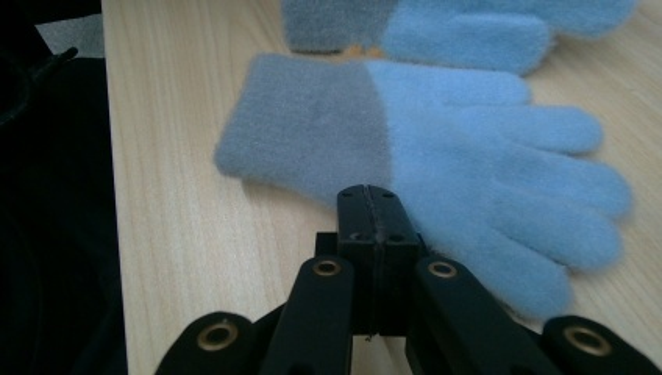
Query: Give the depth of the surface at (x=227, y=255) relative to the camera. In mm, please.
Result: Somewhere near 117mm.
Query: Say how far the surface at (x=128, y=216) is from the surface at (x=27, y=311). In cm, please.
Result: That's roughly 11.6cm.
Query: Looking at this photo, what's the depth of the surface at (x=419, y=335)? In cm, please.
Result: Around 6.8cm.
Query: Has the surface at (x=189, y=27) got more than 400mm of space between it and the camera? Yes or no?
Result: no
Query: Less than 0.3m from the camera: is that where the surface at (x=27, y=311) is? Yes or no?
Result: yes
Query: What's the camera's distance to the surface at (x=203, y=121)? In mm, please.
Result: The depth is 145mm.
